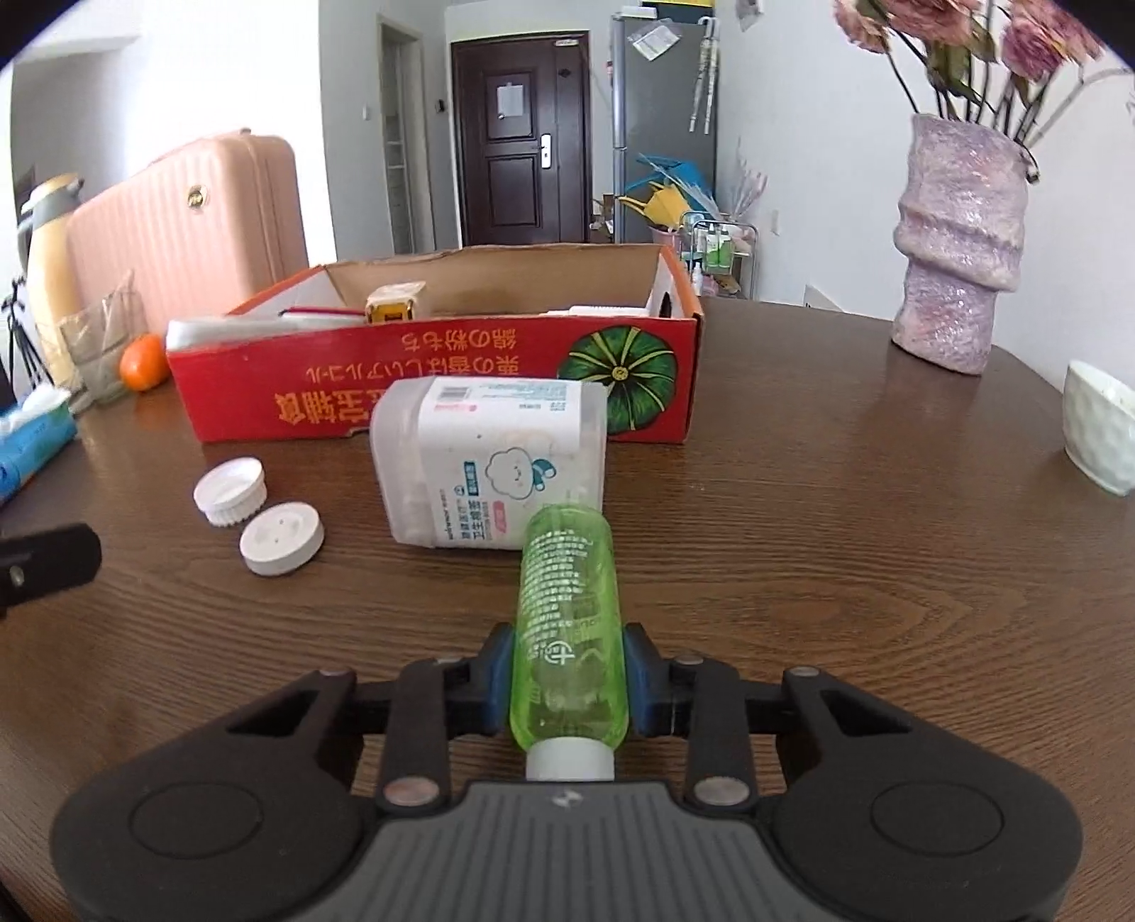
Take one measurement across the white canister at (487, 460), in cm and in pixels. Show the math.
True size ≈ 6.3 cm
Edge pixels: (486, 548), (489, 378)
Size in the image = √((489 − 486)² + (548 − 378)²) = 170 px
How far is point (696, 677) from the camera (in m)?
0.09
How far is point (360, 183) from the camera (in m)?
2.44
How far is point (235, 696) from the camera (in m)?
0.15
